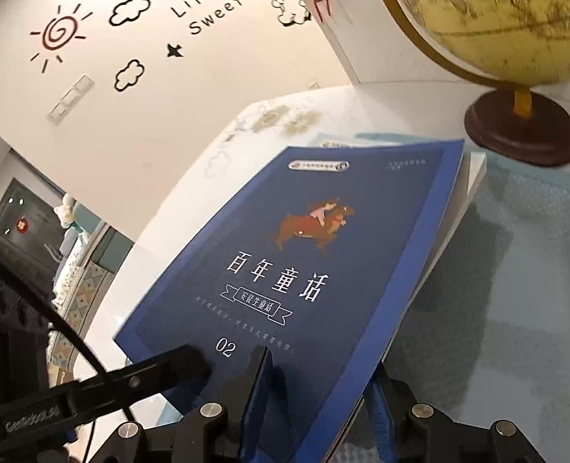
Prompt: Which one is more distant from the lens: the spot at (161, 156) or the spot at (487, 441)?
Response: the spot at (161, 156)

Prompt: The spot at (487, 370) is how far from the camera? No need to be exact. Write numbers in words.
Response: one hundred fifteen millimetres

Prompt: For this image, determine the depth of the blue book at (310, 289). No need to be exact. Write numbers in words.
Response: one hundred thirty-two millimetres

